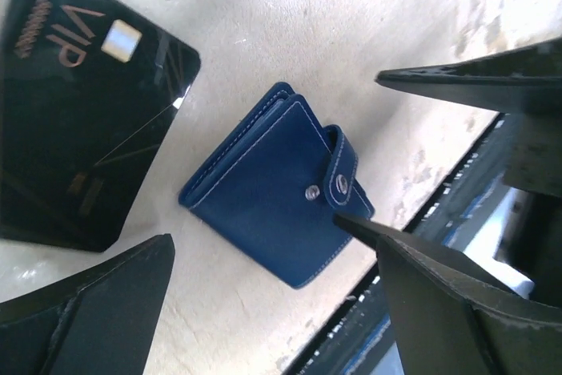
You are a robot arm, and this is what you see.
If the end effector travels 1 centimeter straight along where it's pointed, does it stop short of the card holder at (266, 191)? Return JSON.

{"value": true}

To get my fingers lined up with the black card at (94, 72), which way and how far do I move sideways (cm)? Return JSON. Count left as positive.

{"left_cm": 5.8}

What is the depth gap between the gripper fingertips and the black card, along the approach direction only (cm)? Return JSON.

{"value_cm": 2.3}

